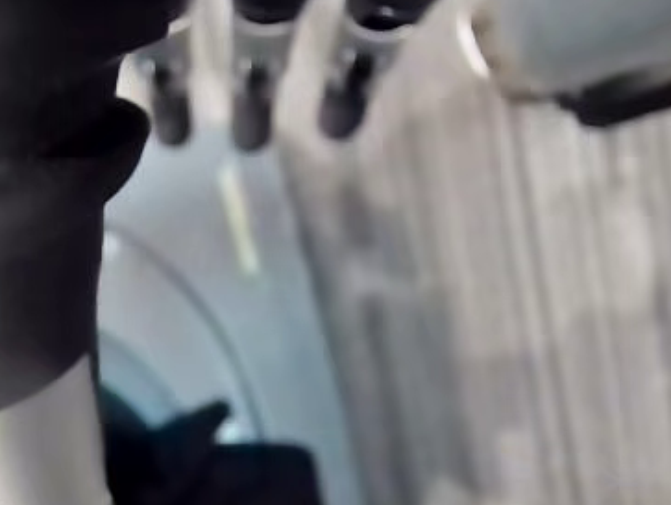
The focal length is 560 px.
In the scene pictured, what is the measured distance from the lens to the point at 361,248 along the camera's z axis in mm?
652

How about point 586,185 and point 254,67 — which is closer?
point 254,67

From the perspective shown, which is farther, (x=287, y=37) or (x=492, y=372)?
(x=492, y=372)

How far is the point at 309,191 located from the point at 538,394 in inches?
12.44

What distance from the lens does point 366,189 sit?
2.080 ft

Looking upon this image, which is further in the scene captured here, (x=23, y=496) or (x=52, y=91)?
(x=23, y=496)

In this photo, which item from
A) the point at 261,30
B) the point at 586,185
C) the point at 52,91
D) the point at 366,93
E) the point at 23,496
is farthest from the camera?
the point at 586,185

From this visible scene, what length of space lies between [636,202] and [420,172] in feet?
0.632

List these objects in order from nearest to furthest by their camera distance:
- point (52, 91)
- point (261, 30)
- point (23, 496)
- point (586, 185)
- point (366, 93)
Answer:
point (52, 91) < point (23, 496) < point (261, 30) < point (366, 93) < point (586, 185)

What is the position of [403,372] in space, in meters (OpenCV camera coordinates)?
(0.074, 0.136, 0.671)

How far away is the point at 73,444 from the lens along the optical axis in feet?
0.237

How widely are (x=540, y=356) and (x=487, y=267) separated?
102 mm

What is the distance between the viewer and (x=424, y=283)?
0.639 meters

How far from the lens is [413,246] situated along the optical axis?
0.633 m

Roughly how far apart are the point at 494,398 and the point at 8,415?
629 millimetres

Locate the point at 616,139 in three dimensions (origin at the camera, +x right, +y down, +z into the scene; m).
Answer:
(0.250, -0.104, 0.544)

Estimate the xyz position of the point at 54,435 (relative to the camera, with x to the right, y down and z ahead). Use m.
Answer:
(-0.036, 0.023, 0.068)

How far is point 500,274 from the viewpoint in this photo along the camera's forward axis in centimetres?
60.8

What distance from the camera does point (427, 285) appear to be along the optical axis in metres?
0.637

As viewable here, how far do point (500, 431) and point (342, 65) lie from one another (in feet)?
1.895

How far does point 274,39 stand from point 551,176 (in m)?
0.487

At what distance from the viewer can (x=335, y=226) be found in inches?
23.50

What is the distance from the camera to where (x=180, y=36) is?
11.8cm
